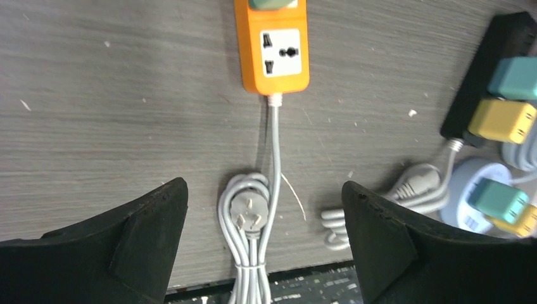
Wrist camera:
If the items were numbered upward starting from the bottom of the picture, which of the plug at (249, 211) or the orange socket strip gets the larger number? the orange socket strip
Rotate this image 180 degrees: would the plug then appear higher than the orange socket strip? yes
